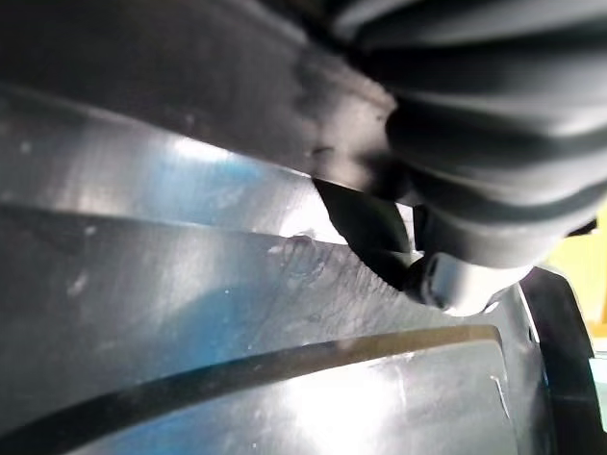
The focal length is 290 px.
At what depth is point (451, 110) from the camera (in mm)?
73

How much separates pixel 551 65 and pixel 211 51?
83 millimetres

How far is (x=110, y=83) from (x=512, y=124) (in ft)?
0.32

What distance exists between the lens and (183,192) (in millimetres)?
87

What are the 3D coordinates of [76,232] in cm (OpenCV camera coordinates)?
(-5.6, 0.1, 7.3)

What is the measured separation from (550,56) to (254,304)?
0.10m

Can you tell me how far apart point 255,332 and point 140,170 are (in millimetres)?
60

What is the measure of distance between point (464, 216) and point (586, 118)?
39 mm

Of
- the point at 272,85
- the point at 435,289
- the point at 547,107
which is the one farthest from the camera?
the point at 435,289

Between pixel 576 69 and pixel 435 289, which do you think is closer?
pixel 576 69

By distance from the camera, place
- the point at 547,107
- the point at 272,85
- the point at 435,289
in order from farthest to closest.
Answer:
1. the point at 435,289
2. the point at 272,85
3. the point at 547,107

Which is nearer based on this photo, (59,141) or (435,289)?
(59,141)

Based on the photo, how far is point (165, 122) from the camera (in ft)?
0.27

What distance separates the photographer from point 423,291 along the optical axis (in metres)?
0.13

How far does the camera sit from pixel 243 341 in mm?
94

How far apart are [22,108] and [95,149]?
16mm

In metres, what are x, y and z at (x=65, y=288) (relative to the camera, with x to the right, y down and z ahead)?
(-0.057, 0.015, 0.071)

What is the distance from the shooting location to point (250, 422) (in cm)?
8.9

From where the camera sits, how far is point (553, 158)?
6.6 cm

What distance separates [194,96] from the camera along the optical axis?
8.0 centimetres

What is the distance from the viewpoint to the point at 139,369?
7.7 centimetres

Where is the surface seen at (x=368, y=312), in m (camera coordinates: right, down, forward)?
(0.030, 0.038, 0.129)
